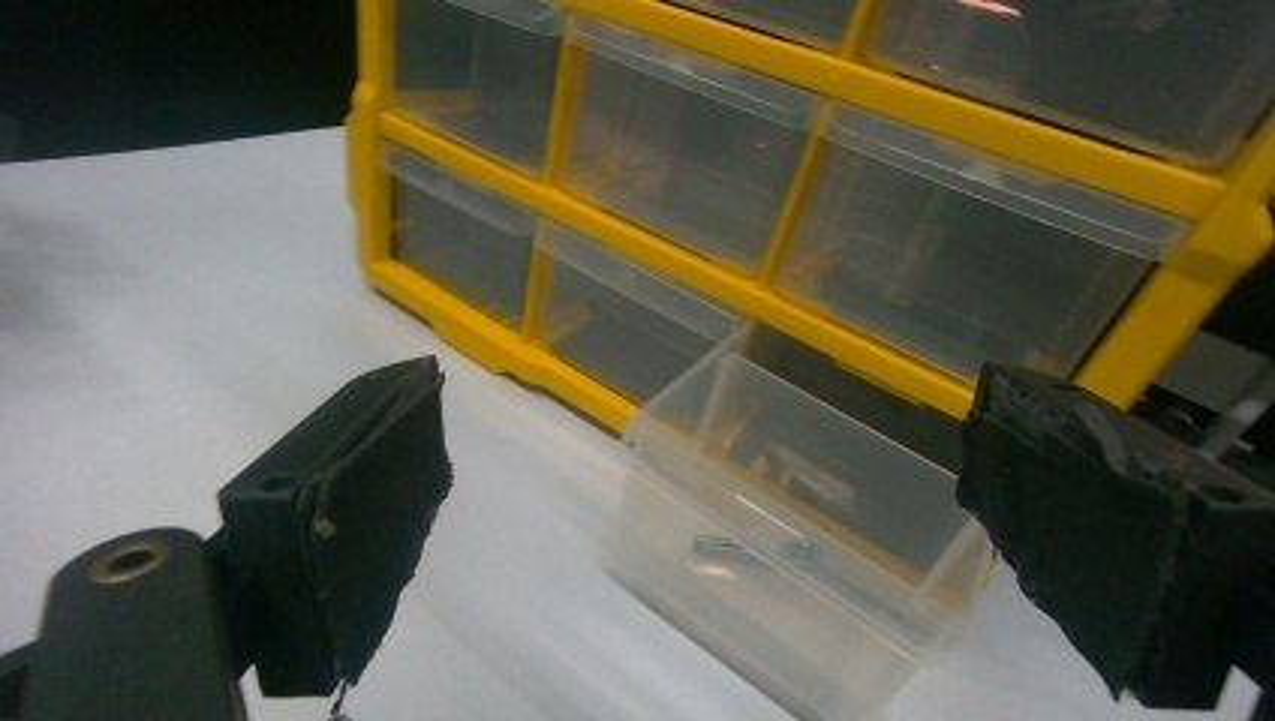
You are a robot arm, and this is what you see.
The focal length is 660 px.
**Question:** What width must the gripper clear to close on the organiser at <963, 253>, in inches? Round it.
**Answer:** 3in.

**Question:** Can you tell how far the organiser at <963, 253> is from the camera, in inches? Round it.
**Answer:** 9in.

